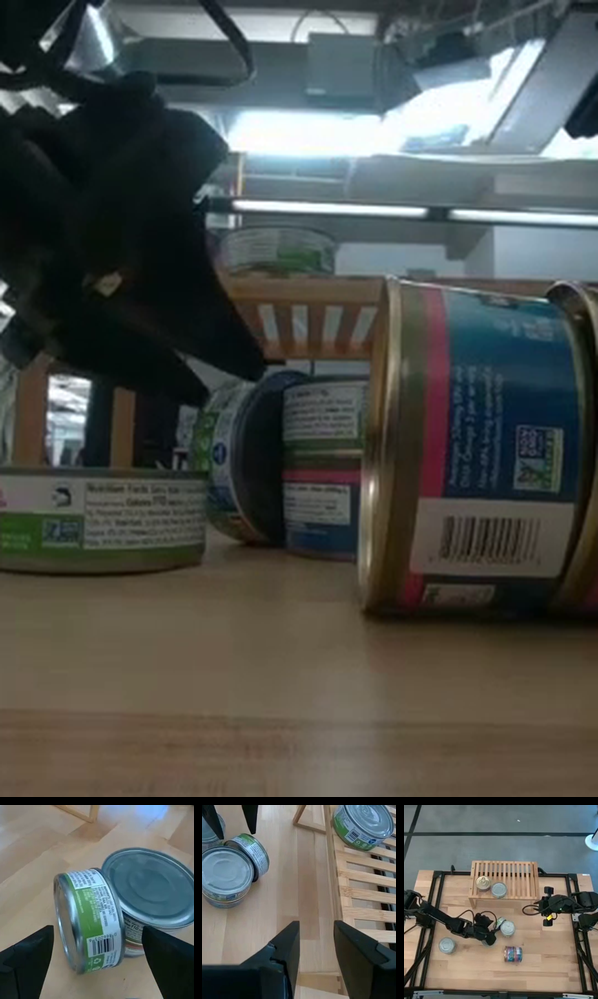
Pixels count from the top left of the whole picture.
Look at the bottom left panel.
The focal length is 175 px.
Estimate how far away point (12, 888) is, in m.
0.213
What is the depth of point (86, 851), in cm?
27.7
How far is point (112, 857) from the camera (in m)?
0.151
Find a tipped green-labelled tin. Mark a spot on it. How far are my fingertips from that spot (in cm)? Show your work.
Where the fingertips would meet: pixel (93, 934), depth ≈ 11.0 cm
Tipped green-labelled tin: pixel (87, 921), depth ≈ 10.9 cm
Ahead = object depth - fingertip depth = 10.9 - 11.0 = -0.1 cm
Right of the fingertips ≈ -0.4 cm
Down from the fingertips ≈ -0.8 cm
Total distance = sqrt(ahead^2 + right^2 + down^2) = sqrt((-0.1)^2 + (-0.4)^2 + (-0.8)^2) = 0.9 cm
